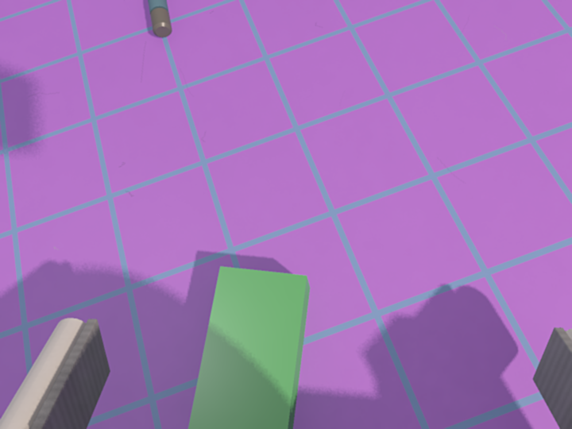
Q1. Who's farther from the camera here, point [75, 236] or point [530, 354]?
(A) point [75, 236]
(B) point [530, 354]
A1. A

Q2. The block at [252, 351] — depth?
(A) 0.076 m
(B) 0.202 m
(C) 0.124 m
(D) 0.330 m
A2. C

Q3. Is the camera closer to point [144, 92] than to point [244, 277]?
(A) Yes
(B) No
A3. B

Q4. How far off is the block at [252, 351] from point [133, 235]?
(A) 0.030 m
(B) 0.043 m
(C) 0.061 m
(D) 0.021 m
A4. C

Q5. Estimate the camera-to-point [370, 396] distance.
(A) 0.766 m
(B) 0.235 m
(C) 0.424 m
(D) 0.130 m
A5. D

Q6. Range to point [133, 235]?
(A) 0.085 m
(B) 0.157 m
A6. B

